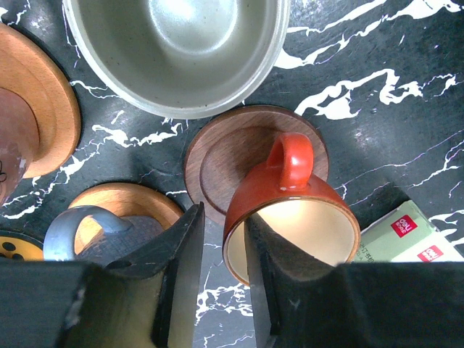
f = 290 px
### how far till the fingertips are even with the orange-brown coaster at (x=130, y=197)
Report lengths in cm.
About 2.5 cm.

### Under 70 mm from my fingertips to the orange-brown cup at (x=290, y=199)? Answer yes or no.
Yes.

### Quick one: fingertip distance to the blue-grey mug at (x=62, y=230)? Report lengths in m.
About 0.074 m.

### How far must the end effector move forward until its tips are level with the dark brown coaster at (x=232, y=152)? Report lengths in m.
About 0.036 m.

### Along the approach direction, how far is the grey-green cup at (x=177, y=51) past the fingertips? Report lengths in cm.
About 5.2 cm.

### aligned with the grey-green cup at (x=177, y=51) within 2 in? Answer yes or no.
No.

